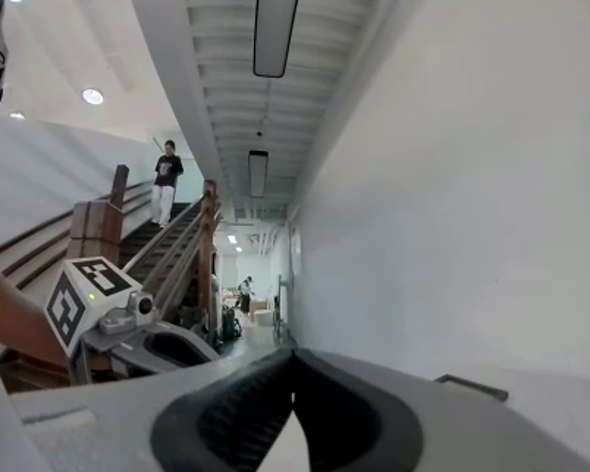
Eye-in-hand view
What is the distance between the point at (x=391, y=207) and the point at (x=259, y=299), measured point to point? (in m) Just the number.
3.56

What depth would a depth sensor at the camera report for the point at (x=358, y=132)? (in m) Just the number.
1.29

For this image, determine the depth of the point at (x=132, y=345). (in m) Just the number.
0.17

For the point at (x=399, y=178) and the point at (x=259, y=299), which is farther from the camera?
point at (x=259, y=299)

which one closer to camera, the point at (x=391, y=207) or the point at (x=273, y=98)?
point at (x=391, y=207)

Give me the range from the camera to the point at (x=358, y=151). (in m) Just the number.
1.31

